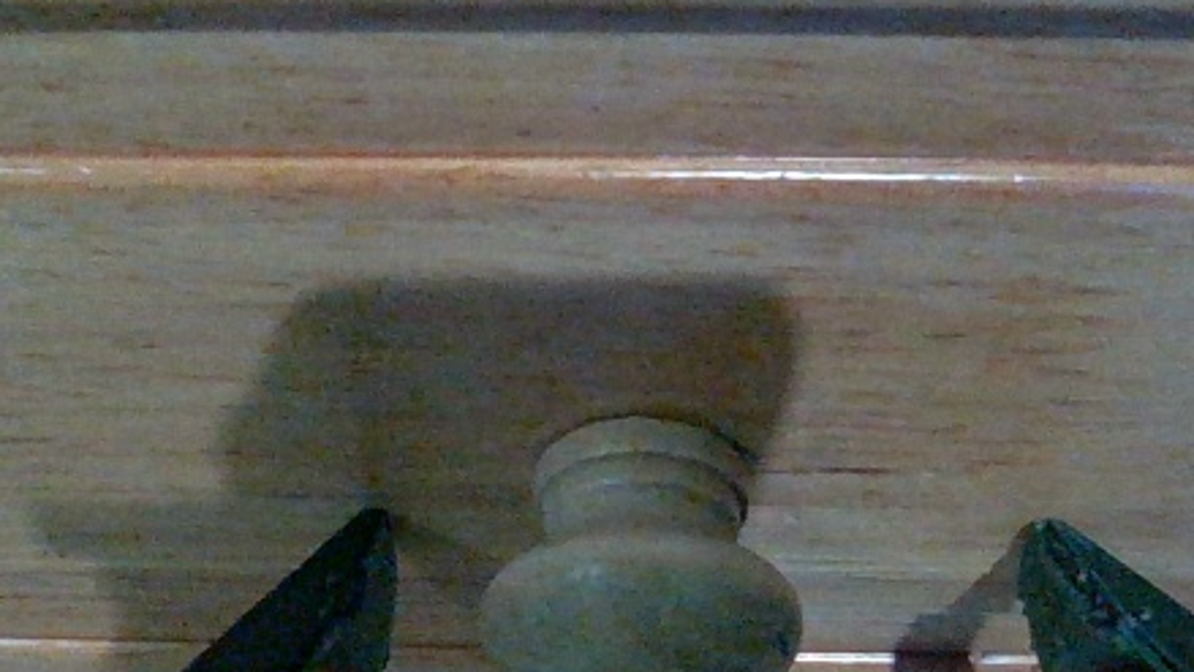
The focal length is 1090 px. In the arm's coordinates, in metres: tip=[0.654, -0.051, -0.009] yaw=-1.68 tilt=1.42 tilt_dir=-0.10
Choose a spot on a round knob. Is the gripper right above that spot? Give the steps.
Round knob: pixel (640, 624)
Going straight down, the gripper lands at: (700, 554)
Offset right in the picture ≈ -0.007 m
Offset up in the picture ≈ -0.019 m
Picture right, in the arm's axes = (cos(yaw), sin(yaw)) = (cos(-1.68), sin(-1.68)) = (-0.109, -0.994)
Picture up, in the arm's axes = (-sin(yaw), cos(yaw)) = (0.994, -0.109)
Move = offset right * picture right + offset up * picture up = -0.007 * (-0.109, -0.994) + (-0.019) * (0.994, -0.109) = (-0.018, 0.009) m
New position = tip + move = (0.654, -0.051) + (-0.018, 0.009) = (0.636, -0.042) m
Distance to move = sqrt((-0.018)^2 + 0.009^2) = 0.02012 m
Lined up (within 0.02 m)? 0.02012 >= 0.02, so no
